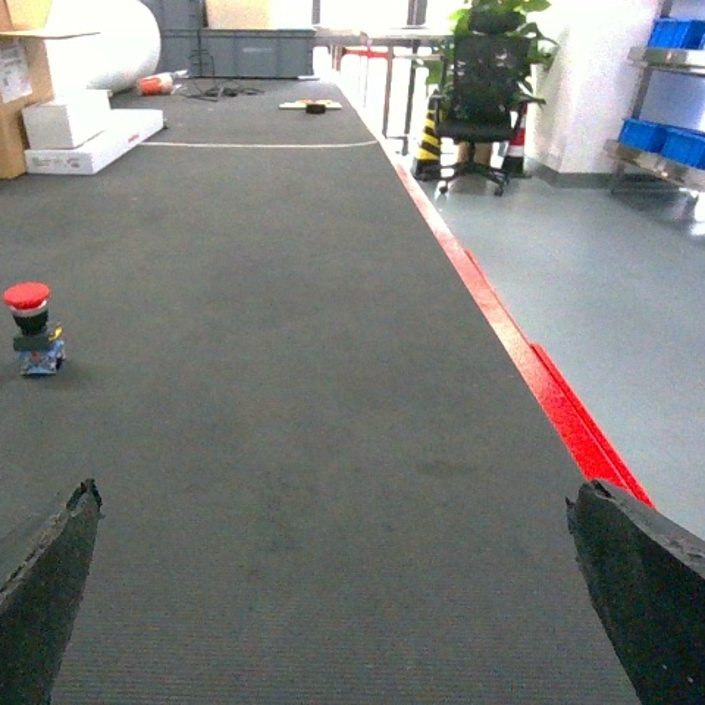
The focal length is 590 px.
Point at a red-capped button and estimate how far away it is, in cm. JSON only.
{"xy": [24, 297], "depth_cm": 49.5}
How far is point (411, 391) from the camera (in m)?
0.521
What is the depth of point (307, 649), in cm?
30.8
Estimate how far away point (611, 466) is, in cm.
43.5
